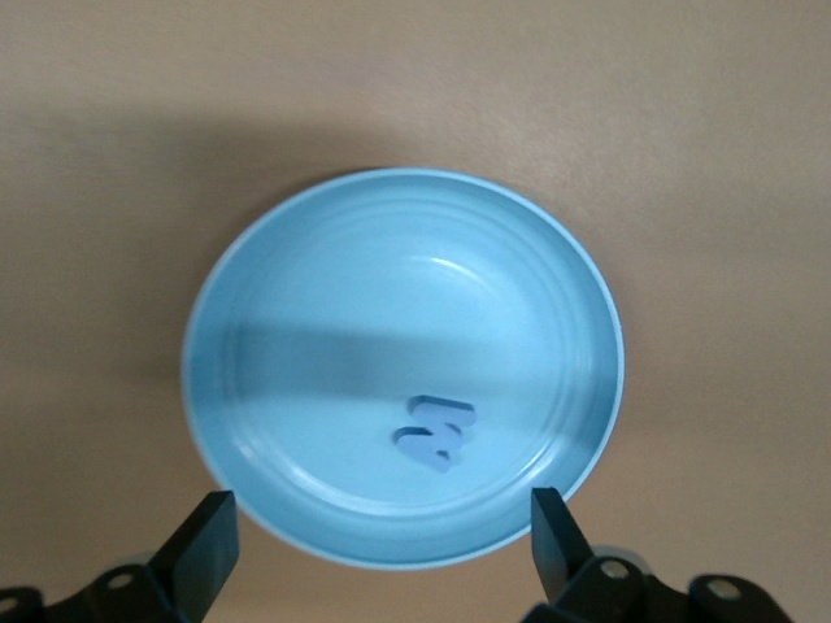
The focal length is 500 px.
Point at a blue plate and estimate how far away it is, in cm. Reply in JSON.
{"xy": [260, 390], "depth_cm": 23.9}
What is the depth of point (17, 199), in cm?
21.8
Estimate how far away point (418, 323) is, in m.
0.238
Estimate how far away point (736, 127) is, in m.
0.226
